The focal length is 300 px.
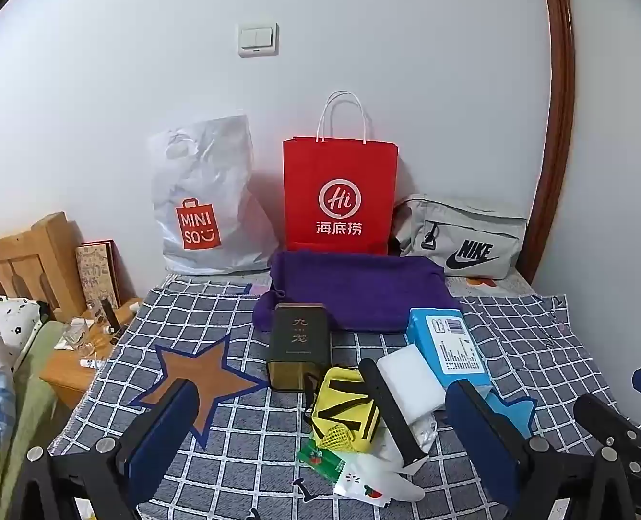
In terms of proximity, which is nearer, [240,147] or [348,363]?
[348,363]

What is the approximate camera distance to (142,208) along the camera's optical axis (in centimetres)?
70.5

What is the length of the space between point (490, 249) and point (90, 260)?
43.87 inches

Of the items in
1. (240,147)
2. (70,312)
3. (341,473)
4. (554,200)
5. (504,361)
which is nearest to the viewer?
(341,473)

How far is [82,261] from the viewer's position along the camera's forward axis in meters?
0.714

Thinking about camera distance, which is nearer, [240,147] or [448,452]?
[448,452]

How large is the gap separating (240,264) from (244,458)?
0.394 metres

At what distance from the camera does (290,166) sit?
567 mm

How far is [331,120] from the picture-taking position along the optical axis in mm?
630

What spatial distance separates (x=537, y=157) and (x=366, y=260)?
611 mm

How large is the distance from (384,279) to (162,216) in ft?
1.592

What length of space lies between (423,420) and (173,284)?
0.524 metres

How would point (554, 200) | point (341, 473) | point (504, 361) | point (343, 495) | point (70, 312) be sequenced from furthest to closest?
point (70, 312) → point (554, 200) → point (504, 361) → point (341, 473) → point (343, 495)

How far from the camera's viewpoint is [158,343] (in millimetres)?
416

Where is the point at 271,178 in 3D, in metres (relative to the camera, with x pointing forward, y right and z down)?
(0.689, -0.118, -0.200)

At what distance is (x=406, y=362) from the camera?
30.3 cm

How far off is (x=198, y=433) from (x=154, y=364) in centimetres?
14.5

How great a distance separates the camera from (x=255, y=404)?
1.119 feet

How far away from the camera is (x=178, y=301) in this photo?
1.695 feet

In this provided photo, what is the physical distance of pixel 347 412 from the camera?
0.294 meters

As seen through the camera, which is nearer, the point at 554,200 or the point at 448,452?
the point at 448,452

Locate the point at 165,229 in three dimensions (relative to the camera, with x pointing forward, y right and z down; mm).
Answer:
(557, -322, -72)

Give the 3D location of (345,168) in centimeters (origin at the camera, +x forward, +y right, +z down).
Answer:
(56.5, 4.8, -18.2)
